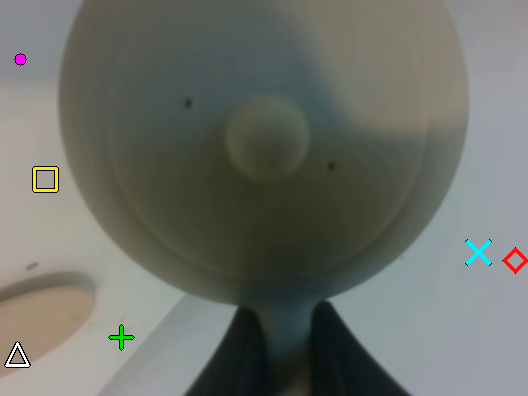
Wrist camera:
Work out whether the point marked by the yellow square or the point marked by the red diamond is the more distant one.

point marked by the red diamond

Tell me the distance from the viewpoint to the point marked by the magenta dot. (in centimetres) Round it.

18

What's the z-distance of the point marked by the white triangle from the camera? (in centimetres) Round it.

35

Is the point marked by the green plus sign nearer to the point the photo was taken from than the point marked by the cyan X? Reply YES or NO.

NO

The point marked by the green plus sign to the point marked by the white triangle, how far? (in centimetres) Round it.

16

